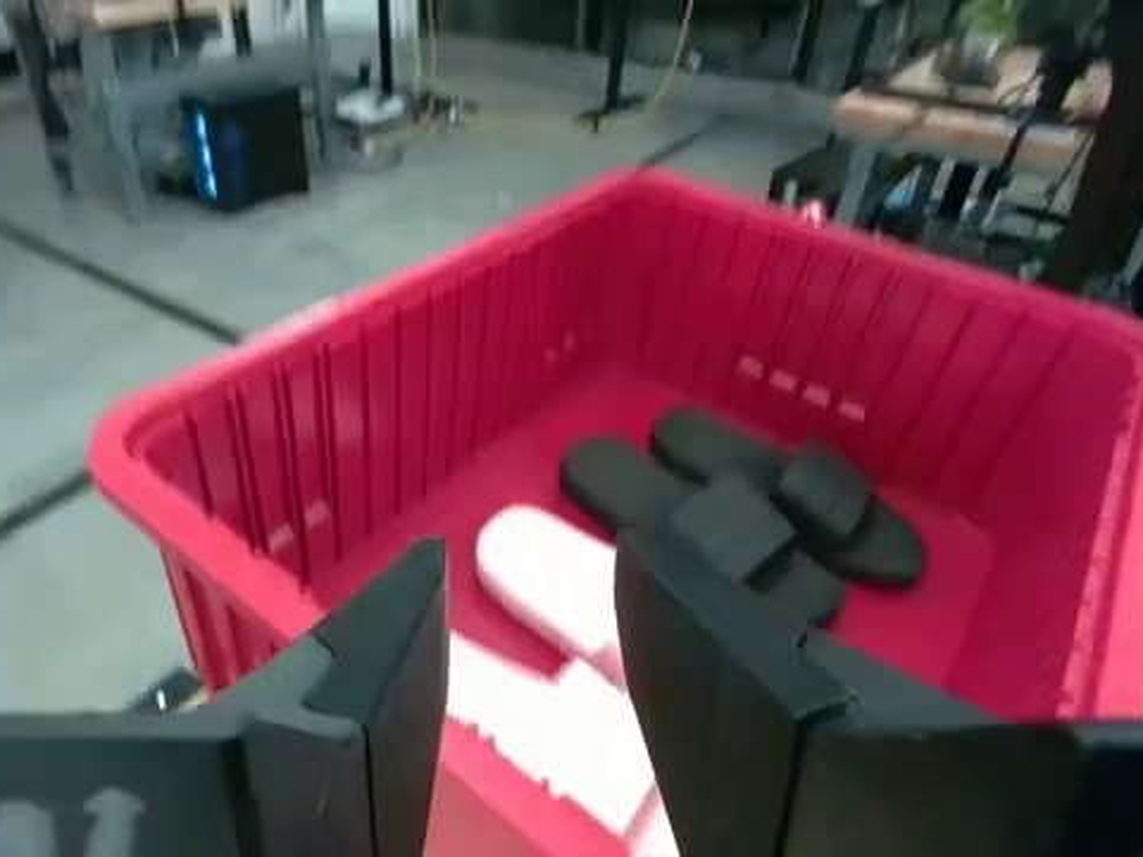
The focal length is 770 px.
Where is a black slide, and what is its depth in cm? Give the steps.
Pixel: (858, 534)
Edges: (676, 412), (922, 566)
Size in the image = √((922 - 676)² + (566 - 412)²) = 290 px
True size ≈ 23.1 cm
Depth = focal length · true size / size in the image = 770 · 23.1 / 290 = 61.3 cm
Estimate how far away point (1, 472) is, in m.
2.02
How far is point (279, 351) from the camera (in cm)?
45.5
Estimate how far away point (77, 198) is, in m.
3.59
